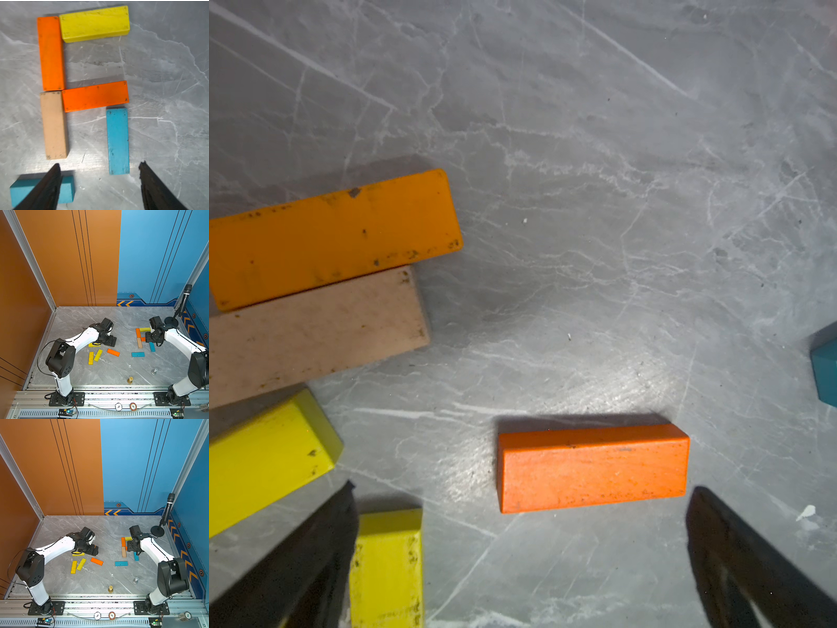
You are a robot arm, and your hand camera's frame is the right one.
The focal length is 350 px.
How far ahead of the fingertips is the loose orange plank at pixel [595, 468], measured along the gripper's pointing direction, in centimeters? Number only. -> 4.6
How far apart sideways are the gripper tips and the yellow plank at pixel [387, 566], and in what direction, in centimeters? -> left by 5.6
To have my jaws aim straight at the yellow plank at pixel [387, 566], which way in my camera view: up or down? -> down
